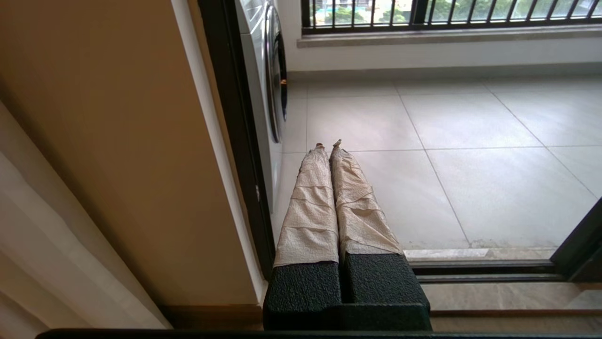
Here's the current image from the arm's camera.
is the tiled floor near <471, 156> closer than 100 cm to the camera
nope
